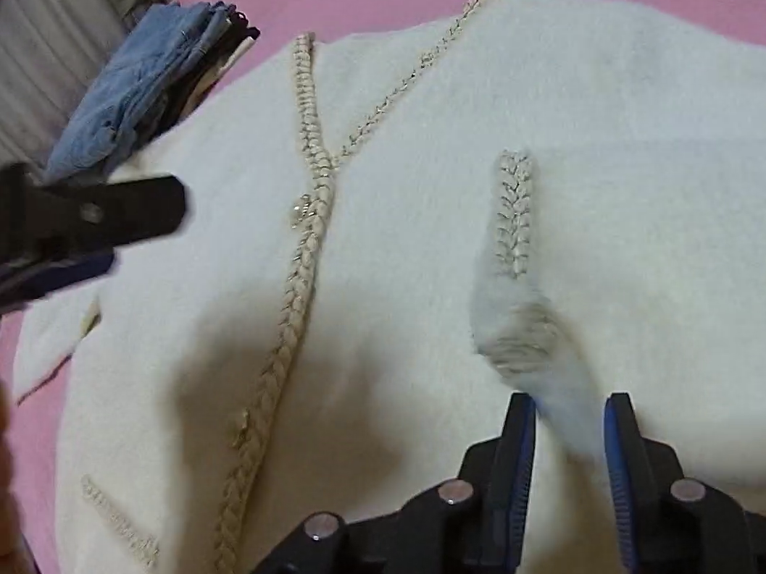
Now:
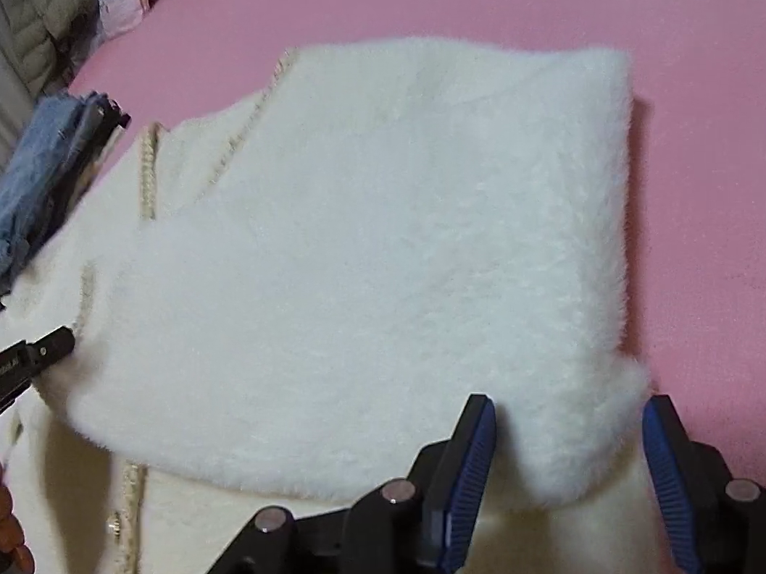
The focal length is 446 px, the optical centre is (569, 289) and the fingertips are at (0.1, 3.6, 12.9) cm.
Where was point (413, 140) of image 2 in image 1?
[637, 94]
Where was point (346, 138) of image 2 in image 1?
[563, 75]
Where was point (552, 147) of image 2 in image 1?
[759, 133]
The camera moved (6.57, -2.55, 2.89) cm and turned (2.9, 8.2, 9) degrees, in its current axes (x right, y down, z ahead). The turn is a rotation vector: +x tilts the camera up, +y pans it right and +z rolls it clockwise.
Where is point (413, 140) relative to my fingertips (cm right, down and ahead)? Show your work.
In image 1: (637, 94)
Lens distortion: too large to triangulate
Depth ≈ 19.5 cm
Right of the camera ≈ -7.4 cm
Down from the camera ≈ -7.1 cm
Offset = (right, down, depth) − fingertips = (-7.4, -7.1, 19.5) − (0.1, 3.6, 12.9) = (-7.5, -10.7, 6.6) cm
Between the fingers? no
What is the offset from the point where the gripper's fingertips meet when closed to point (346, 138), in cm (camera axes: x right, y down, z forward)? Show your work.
In image 1: (563, 75)
Lens distortion: too large to triangulate
Depth ≈ 20.5 cm
Right of the camera ≈ -11.8 cm
Down from the camera ≈ -8.0 cm
Offset = (right, down, depth) − fingertips = (-11.8, -8.0, 20.5) − (0.1, 3.6, 12.9) = (-11.9, -11.6, 7.6) cm
Between the fingers? no
